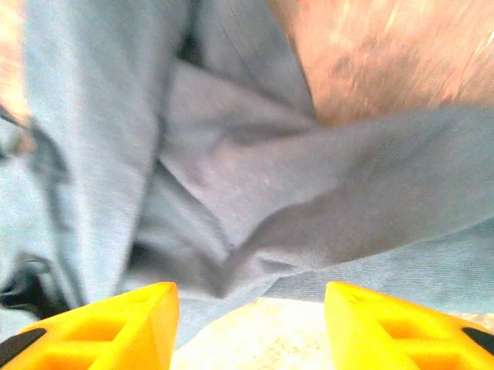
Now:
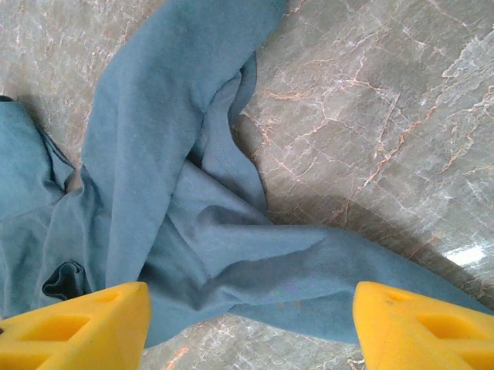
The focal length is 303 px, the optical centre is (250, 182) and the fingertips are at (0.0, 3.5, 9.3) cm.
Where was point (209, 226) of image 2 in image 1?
[227, 154]
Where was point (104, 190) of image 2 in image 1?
[61, 143]
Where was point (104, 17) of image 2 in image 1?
out of view
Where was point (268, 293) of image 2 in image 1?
[342, 245]
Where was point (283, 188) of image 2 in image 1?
[341, 76]
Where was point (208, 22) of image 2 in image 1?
out of view
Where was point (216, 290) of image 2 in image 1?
[249, 260]
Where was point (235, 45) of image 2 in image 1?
out of view
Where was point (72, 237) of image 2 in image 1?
[29, 222]
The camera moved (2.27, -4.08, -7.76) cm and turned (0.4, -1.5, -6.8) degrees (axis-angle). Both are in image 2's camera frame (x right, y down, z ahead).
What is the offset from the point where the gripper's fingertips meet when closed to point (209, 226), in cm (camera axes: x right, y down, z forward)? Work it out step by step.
Match in image 1: (227, 154)
Lens distortion: small
With the camera's turn undone = (227, 154) rotated by (-0.4, 1.5, 6.8) degrees = (238, 154)
Disparity in y = 154 - 226 = -72 px
Pixels from centre = 154 - 182 = -28 px
Depth = (focal length * move down - pixels from centre * move ahead) / disparity = (303 * (-4.08) - (-28) * (-7.76)) / (-72) = (-1236.24 - 217.28) / (-72) = -1453.52 / (-72) = 20.2 cm
Right of the camera = (x - centre x) * depth / focal length = (209 - 250) * 20.2 / 303 = -2.7 cm
Down from the camera = (y - centre y) * depth / focal length = (226 - 182) * 20.2 / 303 = 2.9 cm
Offset = (right, down, depth) - fingertips = (-2.7, 2.9, 20.2) - (0.0, 3.5, 9.3) = (-2.7, -0.6, 10.9) cm
Would closing now pinch that exact spot? no
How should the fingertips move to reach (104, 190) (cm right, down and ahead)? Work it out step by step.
Match in image 1: (61, 143)
Lens distortion: small
With the camera's turn undone = (61, 143) rotated by (-0.4, 1.5, 6.8) degrees = (78, 124)
Disparity in y = 124 - 190 = -66 px
Pixels from centre = 124 - 182 = -58 px
Depth = (focal length * move down - pixels from centre * move ahead) / disparity = (303 * (-4.08) - (-58) * (-7.76)) / (-66) = (-1236.24 - 450.08) / (-66) = -1686.32 / (-66) = 25.6 cm
Right of the camera = (x - centre x) * depth / focal length = (104 - 250) * 25.6 / 303 = -12.3 cm
Down from the camera = (y - centre y) * depth / focal length = (190 - 182) * 25.6 / 303 = 0.7 cm
Offset = (right, down, depth) - fingertips = (-12.3, 0.7, 25.6) - (0.0, 3.5, 9.3) = (-12.3, -2.8, 16.3) cm
Would closing now pinch that exact spot? no
